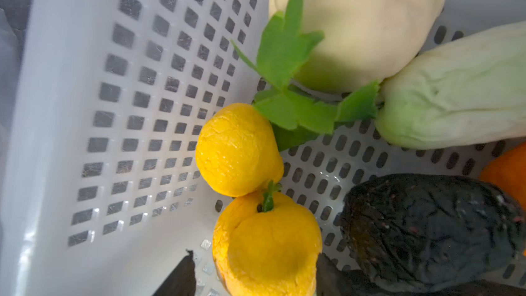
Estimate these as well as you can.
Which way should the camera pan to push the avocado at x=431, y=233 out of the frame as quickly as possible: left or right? Left.
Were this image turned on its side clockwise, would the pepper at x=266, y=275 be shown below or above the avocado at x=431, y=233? Above.
